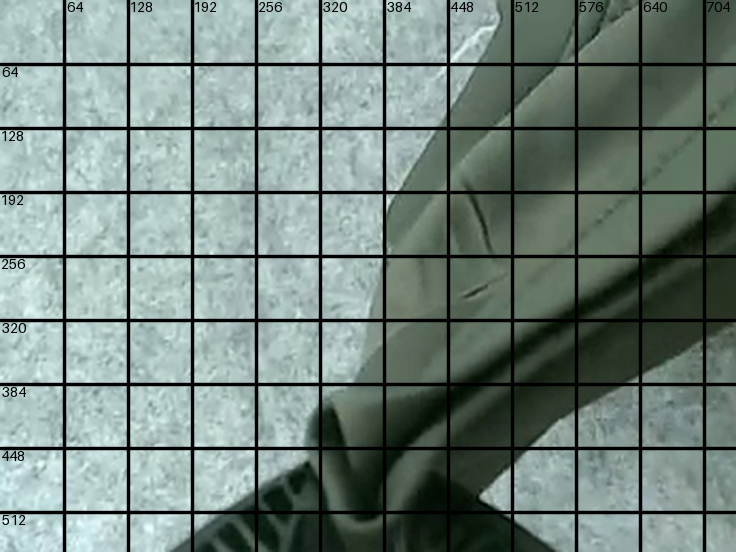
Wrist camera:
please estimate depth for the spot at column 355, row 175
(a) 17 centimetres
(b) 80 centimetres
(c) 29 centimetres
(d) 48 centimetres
(c) 29 centimetres
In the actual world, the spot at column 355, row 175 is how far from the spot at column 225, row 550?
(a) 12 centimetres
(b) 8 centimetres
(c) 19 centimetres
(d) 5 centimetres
(c) 19 centimetres
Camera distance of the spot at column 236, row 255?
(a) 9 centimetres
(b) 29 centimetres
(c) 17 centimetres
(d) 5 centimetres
(b) 29 centimetres
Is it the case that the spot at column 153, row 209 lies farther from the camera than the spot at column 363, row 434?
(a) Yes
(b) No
(a) Yes
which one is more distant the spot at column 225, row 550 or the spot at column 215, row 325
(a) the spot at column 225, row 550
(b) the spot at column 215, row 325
(b) the spot at column 215, row 325
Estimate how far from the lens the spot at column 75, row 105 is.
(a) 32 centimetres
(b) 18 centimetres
(a) 32 centimetres
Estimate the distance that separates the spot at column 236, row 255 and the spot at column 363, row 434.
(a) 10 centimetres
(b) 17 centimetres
(b) 17 centimetres
